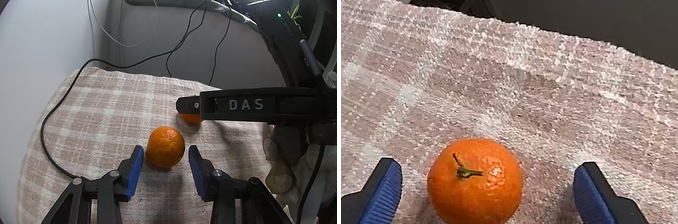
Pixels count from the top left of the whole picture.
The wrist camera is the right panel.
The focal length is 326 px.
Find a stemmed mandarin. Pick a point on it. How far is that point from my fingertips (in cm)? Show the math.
Where the fingertips would meet: at (487, 172), depth ≈ 12.9 cm
Stemmed mandarin: at (475, 185), depth ≈ 11.0 cm
Forward = object depth − fingertip depth = 11.0 − 12.9 = -1.9 cm
Right of the fingertips ≈ -0.4 cm
Down from the fingertips ≈ -0.1 cm
Straight-line distance = √(forward² + right² + down²) = √((-1.9)² + (-0.4)² + (-0.1)²) = 1.9 cm
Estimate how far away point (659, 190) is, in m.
0.12
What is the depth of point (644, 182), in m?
0.12
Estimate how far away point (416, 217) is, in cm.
13.6
